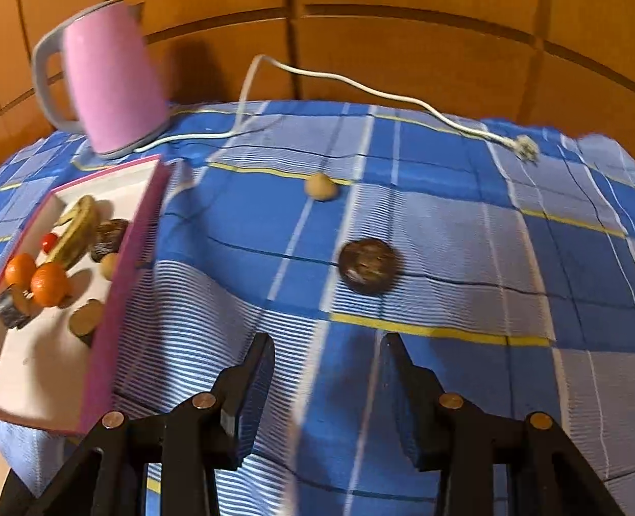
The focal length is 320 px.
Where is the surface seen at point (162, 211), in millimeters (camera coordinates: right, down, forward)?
(-142, -43, 261)

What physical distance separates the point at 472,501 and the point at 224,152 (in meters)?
0.386

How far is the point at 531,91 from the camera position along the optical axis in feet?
1.192

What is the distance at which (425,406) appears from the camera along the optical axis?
0.244 ft

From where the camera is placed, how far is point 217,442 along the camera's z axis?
6.5cm

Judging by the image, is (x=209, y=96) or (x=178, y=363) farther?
(x=209, y=96)

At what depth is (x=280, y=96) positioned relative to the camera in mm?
487

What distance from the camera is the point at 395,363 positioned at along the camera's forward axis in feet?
0.312

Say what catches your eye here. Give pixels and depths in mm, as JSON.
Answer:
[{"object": "table", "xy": [588, 309], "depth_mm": 190}, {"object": "blue plaid cloth", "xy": [461, 227], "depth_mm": 261}, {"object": "unplugged plug", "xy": [527, 148], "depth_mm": 331}]

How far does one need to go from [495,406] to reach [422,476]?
0.209ft

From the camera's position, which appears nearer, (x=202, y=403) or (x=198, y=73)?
(x=202, y=403)

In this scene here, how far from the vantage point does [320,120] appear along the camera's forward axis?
40.6cm

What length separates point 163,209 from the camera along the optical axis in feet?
0.858

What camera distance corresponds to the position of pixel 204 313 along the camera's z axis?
0.182 metres

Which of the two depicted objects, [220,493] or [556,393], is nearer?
[220,493]

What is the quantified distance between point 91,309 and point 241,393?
168mm

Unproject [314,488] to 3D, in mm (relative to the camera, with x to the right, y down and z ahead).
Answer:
(-3, 118, 130)

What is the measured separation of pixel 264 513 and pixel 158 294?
0.153 metres
